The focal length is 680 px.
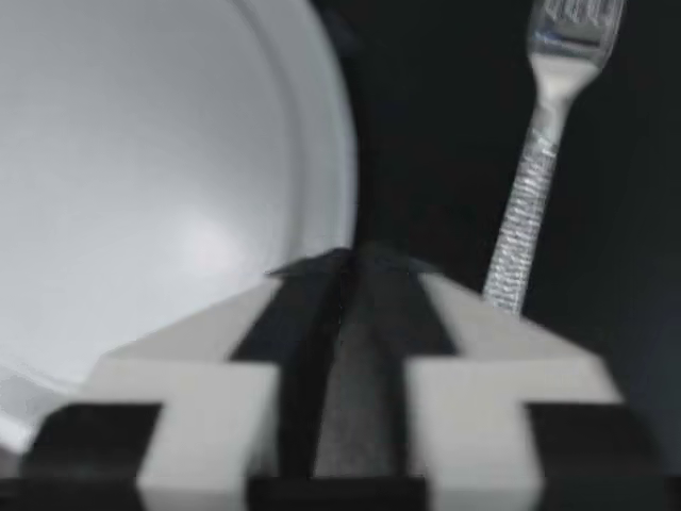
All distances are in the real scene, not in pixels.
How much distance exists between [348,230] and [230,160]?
0.058 metres

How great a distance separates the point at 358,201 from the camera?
26.7 centimetres

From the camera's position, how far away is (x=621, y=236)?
0.240 metres

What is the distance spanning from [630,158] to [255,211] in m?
0.144

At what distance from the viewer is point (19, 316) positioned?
0.328 meters

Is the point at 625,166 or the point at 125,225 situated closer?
the point at 625,166

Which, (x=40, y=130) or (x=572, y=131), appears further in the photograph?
(x=40, y=130)

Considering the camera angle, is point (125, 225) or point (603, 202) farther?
point (125, 225)

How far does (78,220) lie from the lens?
30.9cm

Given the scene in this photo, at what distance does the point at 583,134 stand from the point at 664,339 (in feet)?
0.257

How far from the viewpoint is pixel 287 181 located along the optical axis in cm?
27.4

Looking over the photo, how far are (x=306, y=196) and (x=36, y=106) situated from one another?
13.5 cm

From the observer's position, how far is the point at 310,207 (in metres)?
0.272

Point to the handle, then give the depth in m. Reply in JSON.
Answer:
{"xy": [527, 203], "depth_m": 0.247}

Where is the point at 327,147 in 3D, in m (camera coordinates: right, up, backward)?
(-0.004, 0.046, -0.263)

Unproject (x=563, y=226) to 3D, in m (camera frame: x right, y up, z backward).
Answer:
(0.082, 0.014, -0.245)

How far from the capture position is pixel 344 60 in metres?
0.259

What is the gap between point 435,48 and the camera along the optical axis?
24.8cm

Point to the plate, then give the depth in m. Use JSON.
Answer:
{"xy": [320, 128], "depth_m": 0.263}
